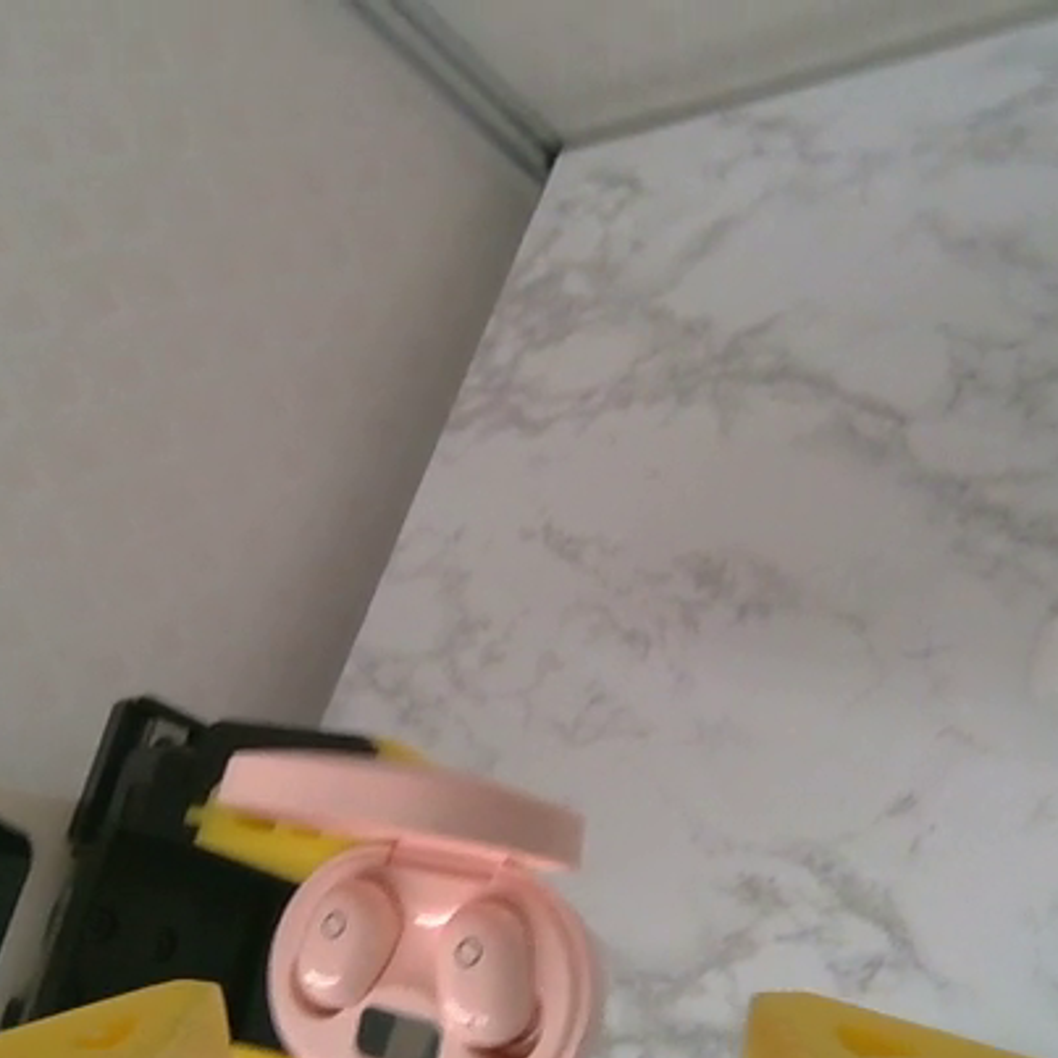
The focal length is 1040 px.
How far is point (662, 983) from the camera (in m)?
0.514
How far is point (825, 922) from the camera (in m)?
0.466
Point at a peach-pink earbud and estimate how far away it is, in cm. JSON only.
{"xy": [350, 943], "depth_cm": 16.8}
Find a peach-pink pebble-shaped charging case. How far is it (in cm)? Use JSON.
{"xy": [437, 977], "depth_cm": 16.3}
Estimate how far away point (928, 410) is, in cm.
52.1
